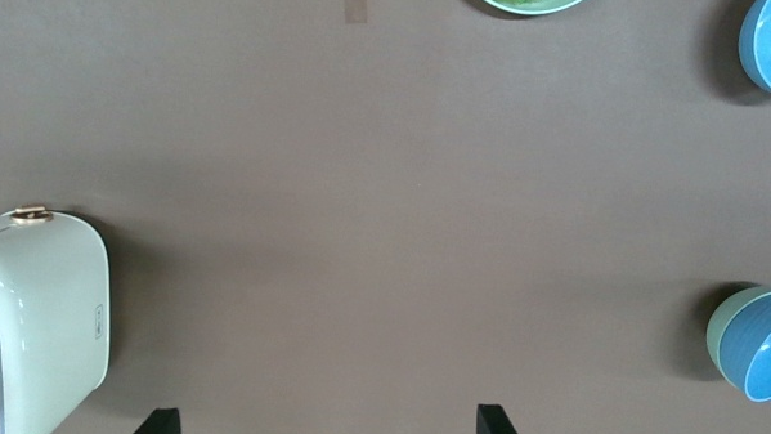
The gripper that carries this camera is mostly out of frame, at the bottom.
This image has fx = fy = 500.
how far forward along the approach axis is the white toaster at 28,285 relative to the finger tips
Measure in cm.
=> 28.4 cm
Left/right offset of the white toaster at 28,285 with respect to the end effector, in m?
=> 0.294 m to the left
